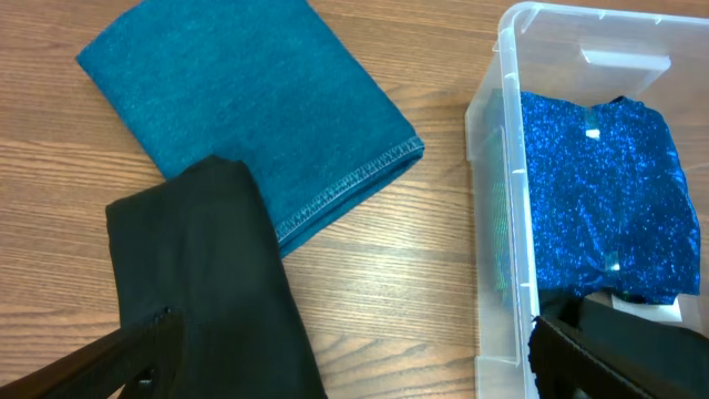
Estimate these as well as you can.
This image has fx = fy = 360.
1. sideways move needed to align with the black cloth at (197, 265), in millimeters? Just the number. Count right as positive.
-127
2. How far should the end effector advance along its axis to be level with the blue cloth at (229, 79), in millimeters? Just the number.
297
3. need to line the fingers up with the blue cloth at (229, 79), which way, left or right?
left
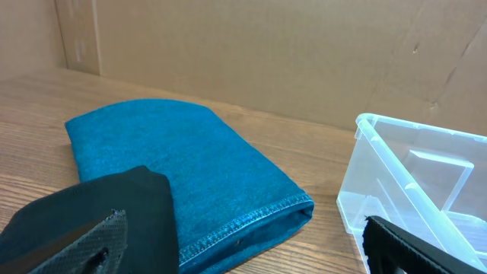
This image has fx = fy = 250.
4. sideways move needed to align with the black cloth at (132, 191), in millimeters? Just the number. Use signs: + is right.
-94
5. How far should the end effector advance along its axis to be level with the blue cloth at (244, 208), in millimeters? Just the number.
127
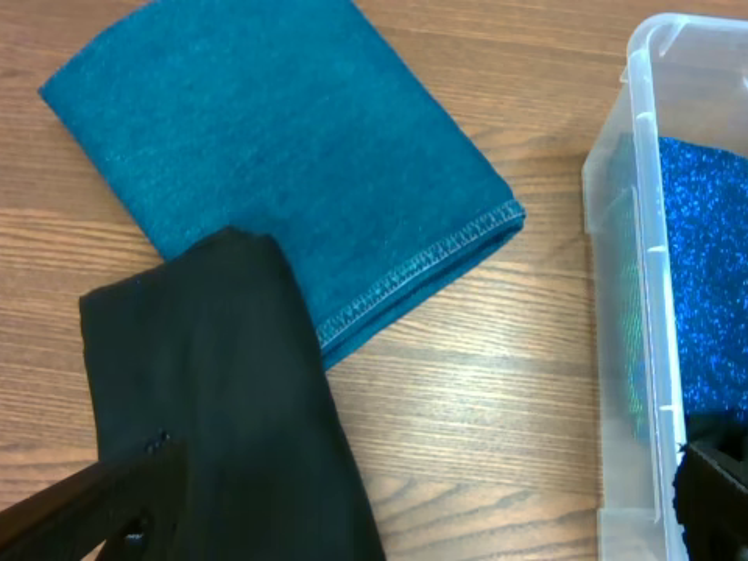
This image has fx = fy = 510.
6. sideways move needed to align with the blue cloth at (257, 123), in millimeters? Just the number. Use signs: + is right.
-121
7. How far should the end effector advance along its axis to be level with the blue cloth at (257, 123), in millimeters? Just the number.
296
